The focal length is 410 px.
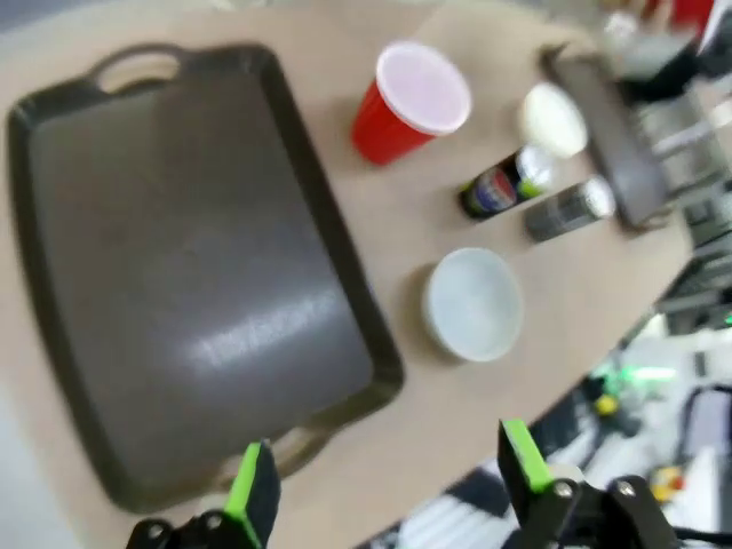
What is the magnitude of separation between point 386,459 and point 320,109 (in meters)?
0.368

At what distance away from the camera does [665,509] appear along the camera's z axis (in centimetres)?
67.2

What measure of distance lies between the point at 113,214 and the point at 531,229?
1.537 ft

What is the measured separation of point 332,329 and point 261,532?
10.91 inches

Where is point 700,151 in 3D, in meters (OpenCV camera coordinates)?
(1.844, -0.712, 1.665)

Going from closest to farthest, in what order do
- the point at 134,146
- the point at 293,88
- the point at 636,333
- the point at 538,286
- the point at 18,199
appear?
the point at 18,199 < the point at 134,146 < the point at 293,88 < the point at 538,286 < the point at 636,333

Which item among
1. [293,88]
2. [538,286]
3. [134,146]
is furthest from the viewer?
[538,286]

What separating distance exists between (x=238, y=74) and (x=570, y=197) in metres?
0.390

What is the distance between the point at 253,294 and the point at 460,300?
21.8cm

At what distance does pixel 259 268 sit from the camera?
0.360 metres

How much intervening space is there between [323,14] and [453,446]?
538 millimetres

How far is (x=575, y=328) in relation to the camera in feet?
1.692

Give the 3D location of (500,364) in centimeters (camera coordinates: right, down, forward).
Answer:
(15.4, 9.5, 45.0)

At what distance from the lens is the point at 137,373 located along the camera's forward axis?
0.301 m

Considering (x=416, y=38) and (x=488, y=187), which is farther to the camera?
(x=416, y=38)

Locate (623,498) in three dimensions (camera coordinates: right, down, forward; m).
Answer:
(0.062, 0.052, 0.076)

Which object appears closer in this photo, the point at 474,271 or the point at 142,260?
the point at 142,260

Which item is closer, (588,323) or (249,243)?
(249,243)

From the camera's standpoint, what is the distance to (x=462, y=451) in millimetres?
408

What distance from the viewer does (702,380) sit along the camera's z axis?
0.627 metres

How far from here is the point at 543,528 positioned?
7.4 centimetres

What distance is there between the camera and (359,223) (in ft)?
1.356

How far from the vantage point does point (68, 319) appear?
0.927ft
